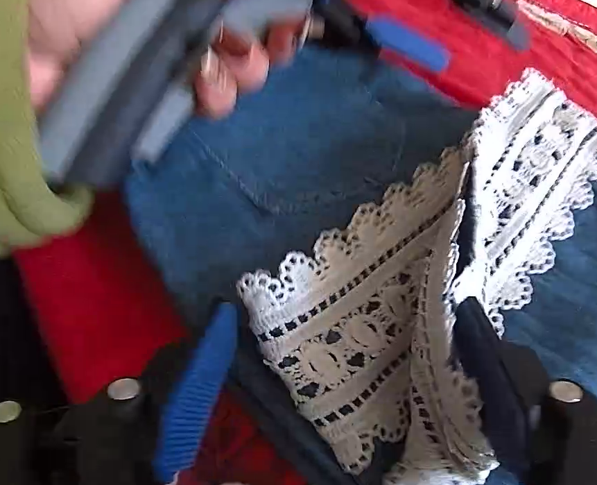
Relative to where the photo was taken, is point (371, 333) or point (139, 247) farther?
point (139, 247)

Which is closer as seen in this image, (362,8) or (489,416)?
(489,416)

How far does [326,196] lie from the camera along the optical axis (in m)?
0.179

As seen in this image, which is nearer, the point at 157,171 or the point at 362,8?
the point at 157,171

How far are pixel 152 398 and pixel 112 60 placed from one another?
9.4cm

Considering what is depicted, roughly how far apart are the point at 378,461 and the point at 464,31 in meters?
0.341

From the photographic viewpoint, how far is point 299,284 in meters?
0.148

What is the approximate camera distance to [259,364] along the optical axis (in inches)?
5.66

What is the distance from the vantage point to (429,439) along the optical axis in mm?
106

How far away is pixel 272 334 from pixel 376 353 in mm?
35

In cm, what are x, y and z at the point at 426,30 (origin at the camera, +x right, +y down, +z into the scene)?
(10.7, -17.9, 31.8)

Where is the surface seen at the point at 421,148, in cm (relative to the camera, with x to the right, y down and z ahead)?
(5.8, -4.4, 19.3)

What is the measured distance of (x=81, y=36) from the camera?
108 millimetres

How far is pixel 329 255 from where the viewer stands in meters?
0.155

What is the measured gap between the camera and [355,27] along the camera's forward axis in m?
0.207

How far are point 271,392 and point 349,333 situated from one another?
0.110 ft

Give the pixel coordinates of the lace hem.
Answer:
(536, 148)

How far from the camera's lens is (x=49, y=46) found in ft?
0.345
